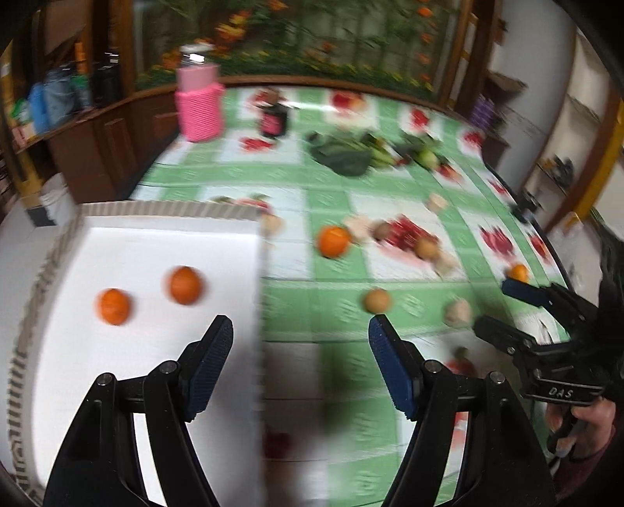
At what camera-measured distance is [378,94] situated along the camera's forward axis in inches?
40.12

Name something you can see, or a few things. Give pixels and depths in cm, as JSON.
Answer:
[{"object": "white box", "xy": [156, 250], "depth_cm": 21.2}]

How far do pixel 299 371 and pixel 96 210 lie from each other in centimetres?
27.1

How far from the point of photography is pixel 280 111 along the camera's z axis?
0.369 metres

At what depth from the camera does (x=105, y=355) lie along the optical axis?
13.7 cm

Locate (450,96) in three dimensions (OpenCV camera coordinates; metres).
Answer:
(0.954, -1.014, 1.056)

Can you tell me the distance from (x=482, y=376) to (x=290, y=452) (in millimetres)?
191

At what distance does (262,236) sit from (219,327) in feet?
0.416

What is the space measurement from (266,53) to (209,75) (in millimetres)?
948

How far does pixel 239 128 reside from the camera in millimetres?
431

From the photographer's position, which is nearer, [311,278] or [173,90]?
[311,278]

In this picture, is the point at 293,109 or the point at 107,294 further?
the point at 293,109

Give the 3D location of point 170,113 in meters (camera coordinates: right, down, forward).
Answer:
(-0.692, -0.756, 0.975)

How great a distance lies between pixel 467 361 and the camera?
174mm

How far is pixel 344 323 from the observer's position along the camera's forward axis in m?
0.196

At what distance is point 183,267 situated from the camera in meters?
0.176

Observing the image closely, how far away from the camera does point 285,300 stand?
206mm

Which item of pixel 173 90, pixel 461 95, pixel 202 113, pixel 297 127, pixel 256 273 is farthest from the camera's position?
pixel 461 95
